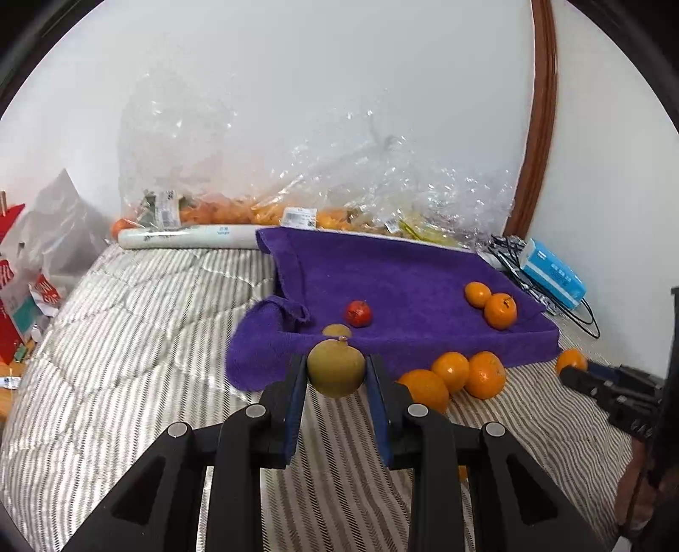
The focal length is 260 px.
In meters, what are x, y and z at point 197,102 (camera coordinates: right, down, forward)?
(-0.143, -0.199, 0.186)

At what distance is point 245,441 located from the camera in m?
0.063

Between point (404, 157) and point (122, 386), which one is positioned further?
point (404, 157)

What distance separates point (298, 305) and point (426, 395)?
12.7cm

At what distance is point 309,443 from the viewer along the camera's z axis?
0.475ft

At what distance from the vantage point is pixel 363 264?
0.348 m

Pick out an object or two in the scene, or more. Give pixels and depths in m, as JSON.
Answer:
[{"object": "striped bed", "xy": [127, 339], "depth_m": 0.175}, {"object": "greenish-brown fruit", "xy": [335, 370], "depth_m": 0.111}]

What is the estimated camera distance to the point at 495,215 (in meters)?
0.632

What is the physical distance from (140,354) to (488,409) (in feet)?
0.981

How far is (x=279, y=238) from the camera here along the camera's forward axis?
0.297 meters

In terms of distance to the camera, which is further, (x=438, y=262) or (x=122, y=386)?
(x=438, y=262)

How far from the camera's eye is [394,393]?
0.089 meters

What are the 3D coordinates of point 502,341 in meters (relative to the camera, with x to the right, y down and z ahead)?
(0.160, 0.044, 0.209)

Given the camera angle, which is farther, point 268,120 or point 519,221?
point 519,221

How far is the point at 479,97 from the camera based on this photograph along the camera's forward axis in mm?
420

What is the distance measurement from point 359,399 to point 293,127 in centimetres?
43.9

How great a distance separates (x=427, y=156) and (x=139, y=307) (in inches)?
22.87

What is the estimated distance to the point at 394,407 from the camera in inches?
3.18
